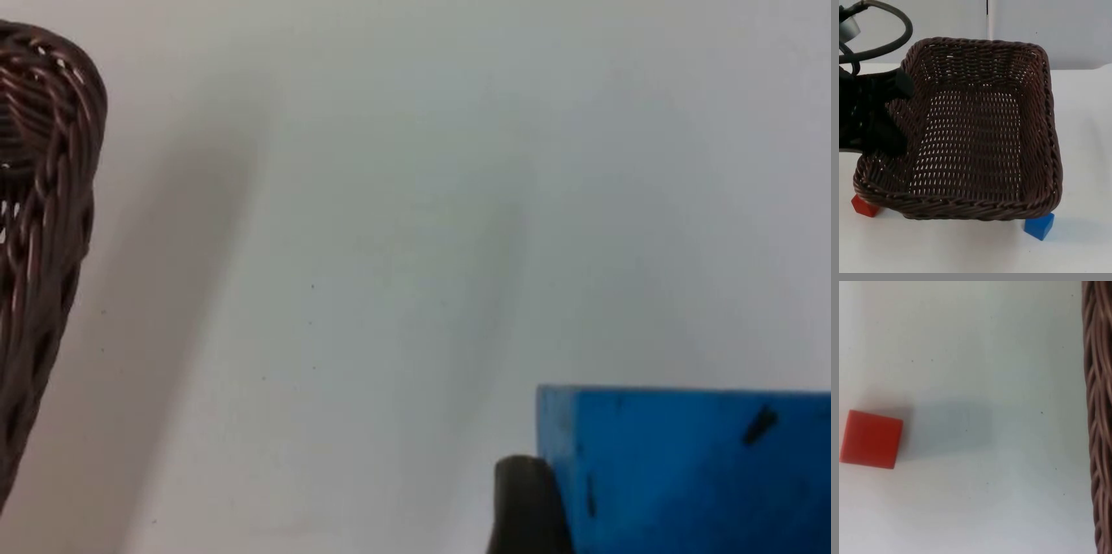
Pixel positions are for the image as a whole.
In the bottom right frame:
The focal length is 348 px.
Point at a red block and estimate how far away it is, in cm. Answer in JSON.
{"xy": [871, 438], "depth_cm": 20.2}
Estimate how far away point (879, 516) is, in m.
0.228
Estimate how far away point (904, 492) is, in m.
0.236
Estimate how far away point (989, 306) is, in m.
0.268
